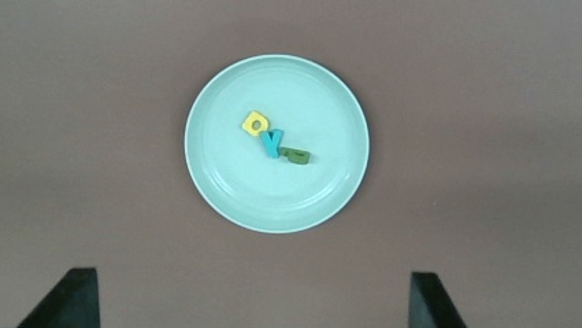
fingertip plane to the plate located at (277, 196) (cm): 43.0
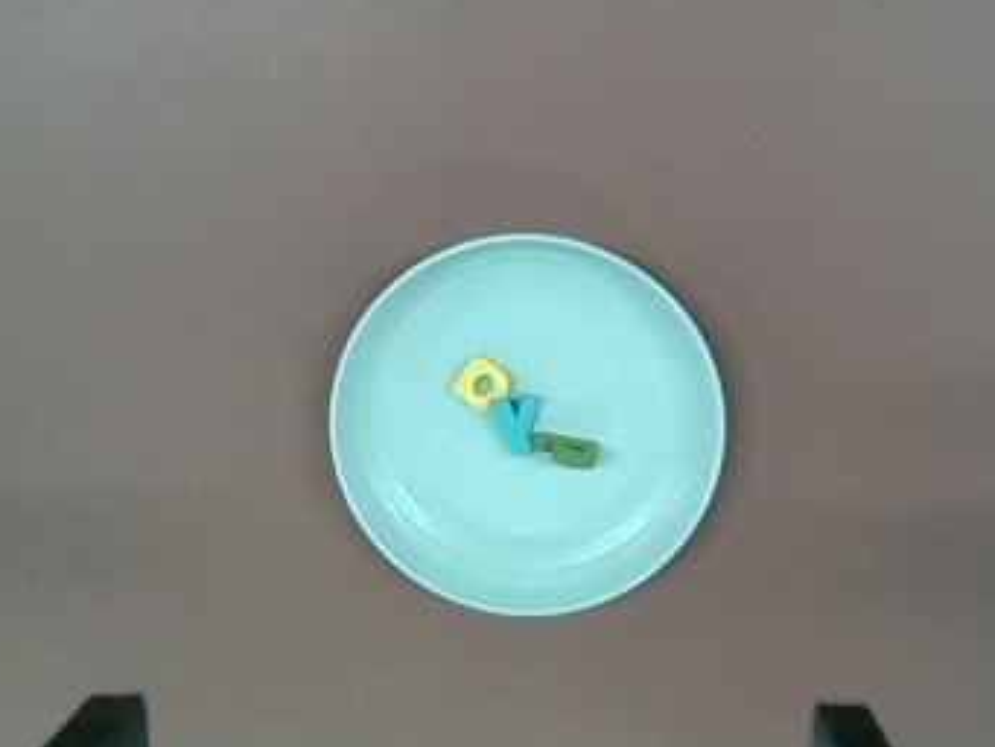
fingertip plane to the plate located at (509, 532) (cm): 42.8
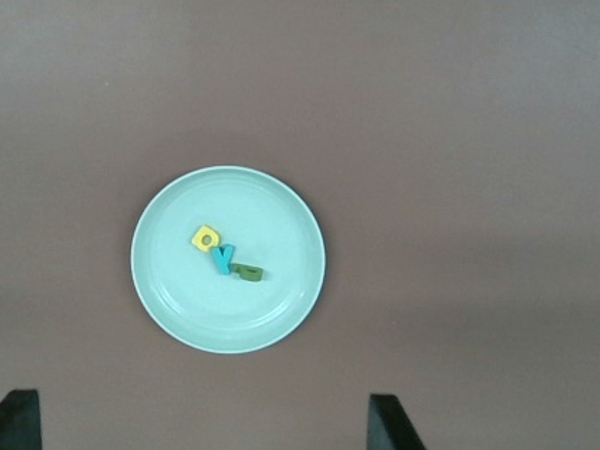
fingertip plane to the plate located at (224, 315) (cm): 43.0
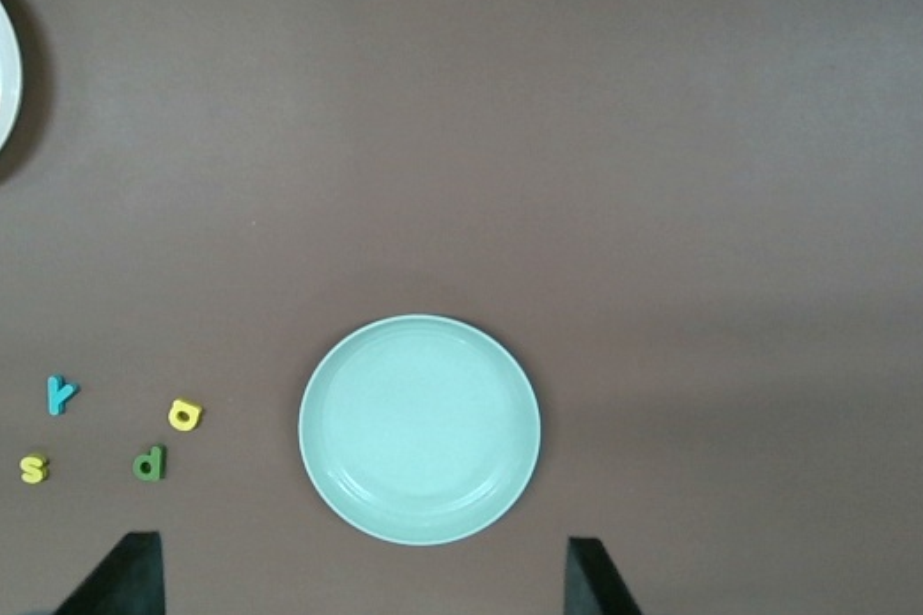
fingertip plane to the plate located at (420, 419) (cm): 41.2
